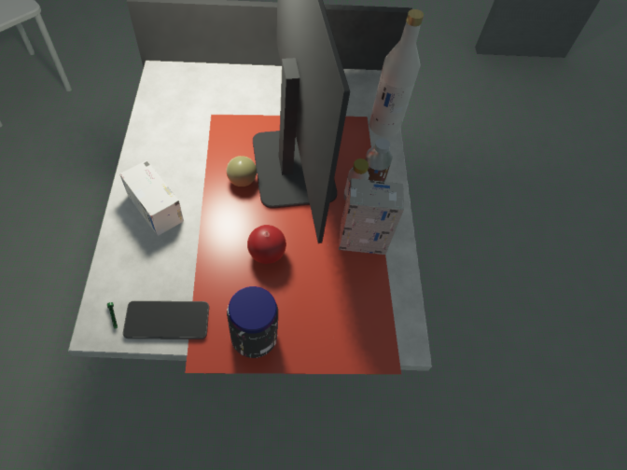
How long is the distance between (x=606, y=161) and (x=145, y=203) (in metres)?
2.32

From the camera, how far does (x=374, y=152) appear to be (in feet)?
3.44

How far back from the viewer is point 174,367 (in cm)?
178.9

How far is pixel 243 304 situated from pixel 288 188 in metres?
0.36

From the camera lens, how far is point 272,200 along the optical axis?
1080mm

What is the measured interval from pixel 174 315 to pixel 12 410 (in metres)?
1.16

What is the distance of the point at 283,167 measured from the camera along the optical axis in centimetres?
109.8

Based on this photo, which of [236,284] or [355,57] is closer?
[236,284]

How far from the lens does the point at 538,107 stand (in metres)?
2.67

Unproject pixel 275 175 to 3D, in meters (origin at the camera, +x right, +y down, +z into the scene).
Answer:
(-0.085, -0.132, 1.117)

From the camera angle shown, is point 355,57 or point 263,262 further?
point 355,57

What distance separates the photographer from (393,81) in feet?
3.56

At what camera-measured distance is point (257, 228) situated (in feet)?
3.19

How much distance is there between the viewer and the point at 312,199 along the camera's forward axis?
908 mm

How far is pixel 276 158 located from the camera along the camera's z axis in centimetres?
114.4

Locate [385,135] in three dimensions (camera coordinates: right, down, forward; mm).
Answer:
(172, -238, 1217)

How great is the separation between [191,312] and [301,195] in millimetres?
350

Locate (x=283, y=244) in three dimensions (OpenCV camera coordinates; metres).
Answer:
(-0.059, 0.019, 0.971)

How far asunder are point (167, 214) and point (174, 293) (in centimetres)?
16.1

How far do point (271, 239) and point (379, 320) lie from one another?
255 millimetres
